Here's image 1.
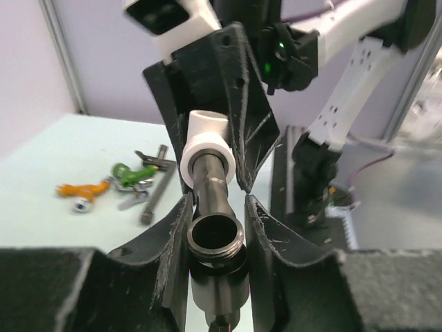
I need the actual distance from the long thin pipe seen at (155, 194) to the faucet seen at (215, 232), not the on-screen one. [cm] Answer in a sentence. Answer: I get 50.1 centimeters.
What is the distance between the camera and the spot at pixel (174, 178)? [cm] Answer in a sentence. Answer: It's roughly 65.7 centimeters from the lens.
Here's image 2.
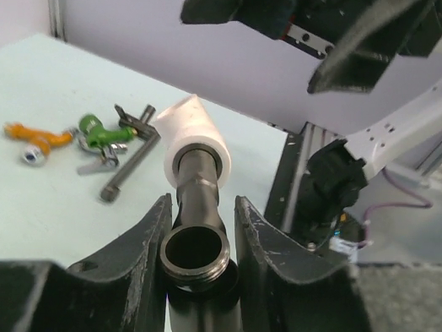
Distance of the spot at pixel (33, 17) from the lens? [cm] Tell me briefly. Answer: Around 79.8 centimeters.
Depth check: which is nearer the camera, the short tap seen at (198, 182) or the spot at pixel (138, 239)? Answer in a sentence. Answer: The spot at pixel (138, 239) is closest.
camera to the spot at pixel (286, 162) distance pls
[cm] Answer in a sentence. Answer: The depth is 71.5 centimeters.
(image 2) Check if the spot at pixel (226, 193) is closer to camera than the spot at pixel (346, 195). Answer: No.
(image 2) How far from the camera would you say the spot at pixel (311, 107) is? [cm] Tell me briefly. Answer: Roughly 81.0 centimeters from the viewpoint.
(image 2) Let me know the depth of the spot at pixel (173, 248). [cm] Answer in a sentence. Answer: It's 8.8 centimeters away.
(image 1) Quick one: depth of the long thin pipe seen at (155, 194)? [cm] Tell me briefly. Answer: 58.5 centimeters or so.
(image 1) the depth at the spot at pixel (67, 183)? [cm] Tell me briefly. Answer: Around 63.0 centimeters.
